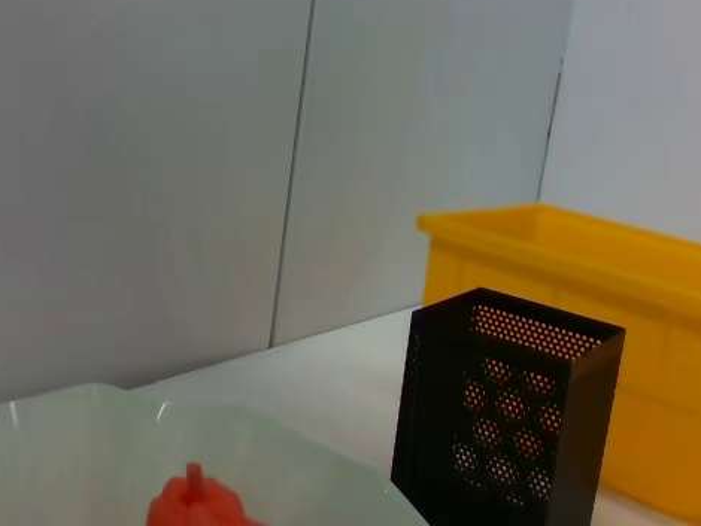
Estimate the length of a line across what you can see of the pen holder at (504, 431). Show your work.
Physical size ≈ 9.1 cm
Edges: (401, 400), (607, 426)
Size in pixels = √((607 − 401)² + (426 − 400)²) = 208 px
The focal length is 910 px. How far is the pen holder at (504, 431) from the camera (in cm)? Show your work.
Depth = focal length × physical size ÷ size in pixels = 910 × 9.1 ÷ 208 = 39.8 cm
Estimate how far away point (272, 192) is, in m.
0.621
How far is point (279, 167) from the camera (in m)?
0.621
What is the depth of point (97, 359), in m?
0.537
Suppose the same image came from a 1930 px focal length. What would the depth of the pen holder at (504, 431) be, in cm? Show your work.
Depth = focal length × physical size ÷ size in pixels = 1930 × 9.1 ÷ 208 = 84.4 cm
